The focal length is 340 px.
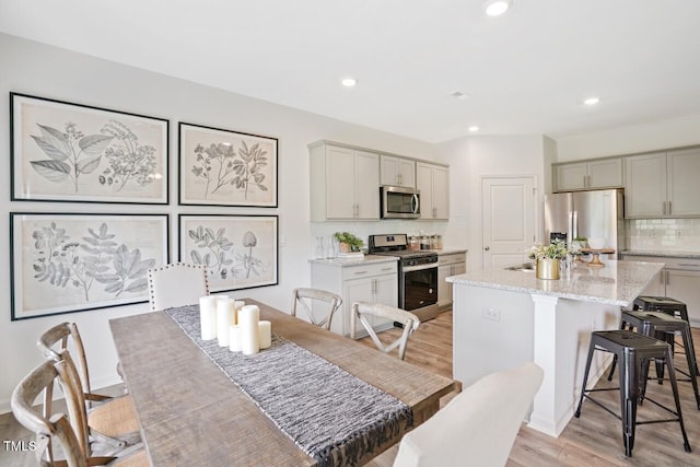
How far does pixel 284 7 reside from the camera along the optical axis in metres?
2.10

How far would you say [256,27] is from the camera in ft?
7.61

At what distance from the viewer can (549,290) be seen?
206 cm

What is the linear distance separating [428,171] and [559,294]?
11.2ft

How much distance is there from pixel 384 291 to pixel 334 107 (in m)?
2.24

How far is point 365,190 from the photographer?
4.32 meters

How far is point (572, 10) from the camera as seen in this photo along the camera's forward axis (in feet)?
7.07

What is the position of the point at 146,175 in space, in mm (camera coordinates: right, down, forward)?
(-1755, -499, 2904)

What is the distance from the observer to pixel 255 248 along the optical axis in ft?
11.6

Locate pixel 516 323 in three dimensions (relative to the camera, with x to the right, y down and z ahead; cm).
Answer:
(114, 61, 231)

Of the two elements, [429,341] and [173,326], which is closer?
[173,326]

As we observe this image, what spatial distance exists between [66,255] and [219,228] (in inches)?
45.9

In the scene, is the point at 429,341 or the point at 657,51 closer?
the point at 657,51

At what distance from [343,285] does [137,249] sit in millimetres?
1958

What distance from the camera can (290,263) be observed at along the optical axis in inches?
151

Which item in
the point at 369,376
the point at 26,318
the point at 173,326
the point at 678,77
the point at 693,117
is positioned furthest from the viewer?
the point at 693,117

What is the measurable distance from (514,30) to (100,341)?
12.9ft

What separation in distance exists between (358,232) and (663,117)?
4.24 m

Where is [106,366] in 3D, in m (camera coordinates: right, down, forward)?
(-1.98, 1.08, 2.74)

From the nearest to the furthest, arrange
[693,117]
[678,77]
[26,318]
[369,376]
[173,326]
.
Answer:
[369,376]
[173,326]
[26,318]
[678,77]
[693,117]

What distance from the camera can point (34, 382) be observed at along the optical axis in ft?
3.38

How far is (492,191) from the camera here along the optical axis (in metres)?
5.19

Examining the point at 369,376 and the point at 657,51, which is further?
the point at 657,51
